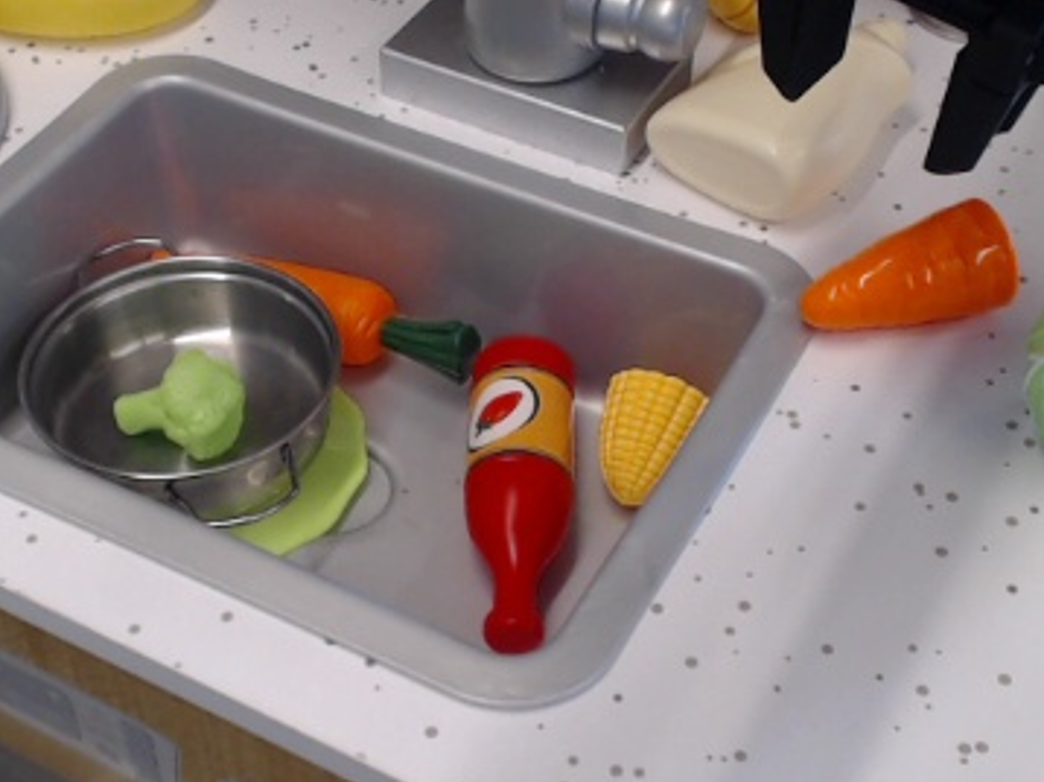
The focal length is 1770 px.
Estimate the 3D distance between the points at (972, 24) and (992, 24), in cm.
0.9
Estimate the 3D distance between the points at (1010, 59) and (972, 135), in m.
0.03
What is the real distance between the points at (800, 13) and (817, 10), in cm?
1.1
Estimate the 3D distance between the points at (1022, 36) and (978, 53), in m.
0.01
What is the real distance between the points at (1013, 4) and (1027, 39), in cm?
1.1
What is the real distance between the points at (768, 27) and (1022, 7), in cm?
7.0
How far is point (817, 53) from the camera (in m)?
0.49
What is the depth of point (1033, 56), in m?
0.43
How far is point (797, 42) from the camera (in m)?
0.47
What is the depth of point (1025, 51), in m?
0.42
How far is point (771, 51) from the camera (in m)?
0.47
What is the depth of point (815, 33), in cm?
47.7
